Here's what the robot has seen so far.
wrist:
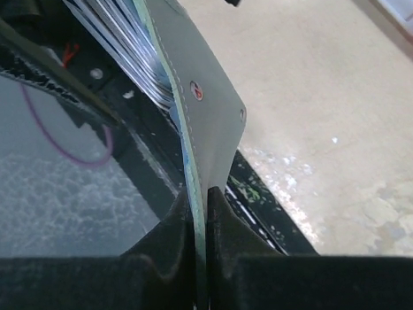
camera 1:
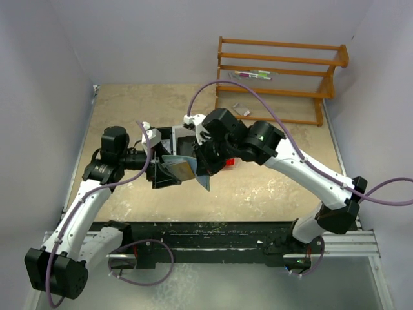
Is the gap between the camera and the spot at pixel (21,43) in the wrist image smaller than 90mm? No.
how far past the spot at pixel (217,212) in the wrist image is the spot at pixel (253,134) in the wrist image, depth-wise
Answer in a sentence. I'd say 308mm.
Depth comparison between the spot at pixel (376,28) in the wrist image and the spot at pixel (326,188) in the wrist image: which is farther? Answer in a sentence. The farther one is the spot at pixel (326,188) in the wrist image.
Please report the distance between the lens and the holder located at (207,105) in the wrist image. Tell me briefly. Close to 131mm.
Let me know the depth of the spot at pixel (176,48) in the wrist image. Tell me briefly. Depth: 122mm.
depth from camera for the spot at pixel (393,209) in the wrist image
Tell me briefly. 385mm from the camera.
